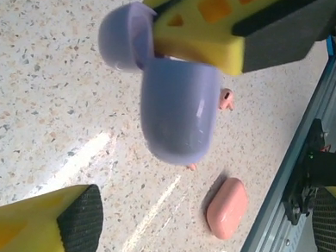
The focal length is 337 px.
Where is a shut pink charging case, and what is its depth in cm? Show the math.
Location: (226, 206)
Edges: (214, 234), (241, 180)
Span in the image = √((241 - 214)² + (234 - 180)²) = 60 px
True span ≈ 6.1 cm
Depth = focal length · true span / span in the image = 337 · 6.1 / 60 = 34.3 cm
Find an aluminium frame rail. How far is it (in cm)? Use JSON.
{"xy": [279, 186], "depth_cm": 49.8}
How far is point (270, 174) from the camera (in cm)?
46.9
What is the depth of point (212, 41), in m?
0.108
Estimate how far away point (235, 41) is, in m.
0.105
